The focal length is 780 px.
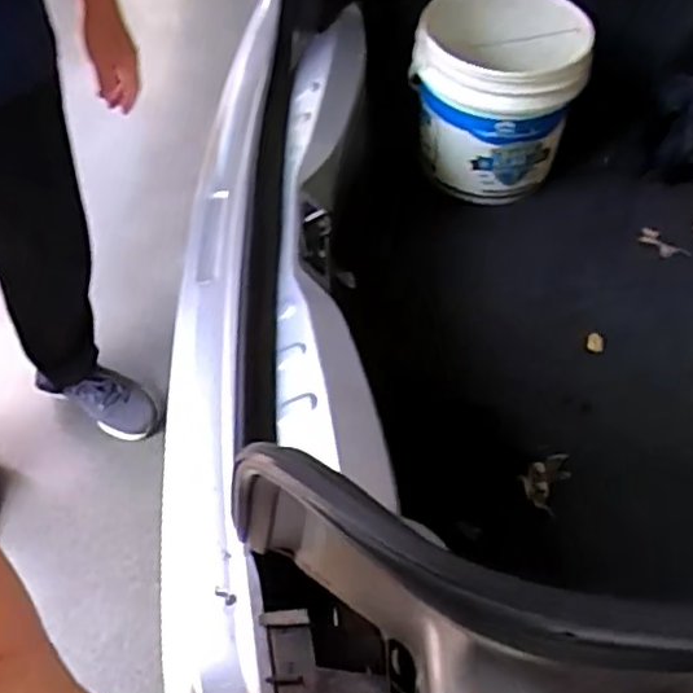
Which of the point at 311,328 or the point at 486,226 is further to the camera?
the point at 486,226

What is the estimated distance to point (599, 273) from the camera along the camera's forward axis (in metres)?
1.101

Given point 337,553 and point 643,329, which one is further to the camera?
point 643,329

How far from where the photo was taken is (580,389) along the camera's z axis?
952 mm

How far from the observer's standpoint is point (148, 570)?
1.376 meters

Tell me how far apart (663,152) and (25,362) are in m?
1.168

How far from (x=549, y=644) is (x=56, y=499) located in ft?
4.455

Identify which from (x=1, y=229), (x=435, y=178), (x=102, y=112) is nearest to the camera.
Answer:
(x=435, y=178)

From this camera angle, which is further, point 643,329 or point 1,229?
point 1,229

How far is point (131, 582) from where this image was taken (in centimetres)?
137.0

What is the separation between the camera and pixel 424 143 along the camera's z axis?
3.555ft

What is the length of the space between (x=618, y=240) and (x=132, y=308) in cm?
123.8

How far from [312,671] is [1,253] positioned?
1.093 metres

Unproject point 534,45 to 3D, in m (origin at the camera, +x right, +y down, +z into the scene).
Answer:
(0.256, -0.409, 1.049)

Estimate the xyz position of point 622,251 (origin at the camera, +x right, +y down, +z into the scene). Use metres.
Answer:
(0.393, -0.135, 1.100)

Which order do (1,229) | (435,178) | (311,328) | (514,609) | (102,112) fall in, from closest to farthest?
1. (514,609)
2. (311,328)
3. (435,178)
4. (1,229)
5. (102,112)

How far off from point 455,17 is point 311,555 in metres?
0.791

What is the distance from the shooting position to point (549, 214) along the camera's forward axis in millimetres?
1140

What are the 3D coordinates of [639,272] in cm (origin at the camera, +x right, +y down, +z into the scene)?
(40.8, -10.3, 107.8)

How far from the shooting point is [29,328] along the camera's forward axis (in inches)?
56.82

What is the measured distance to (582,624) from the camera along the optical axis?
0.255 m

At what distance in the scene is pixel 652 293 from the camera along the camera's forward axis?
3.404ft

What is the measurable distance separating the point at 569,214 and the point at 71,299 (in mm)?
881
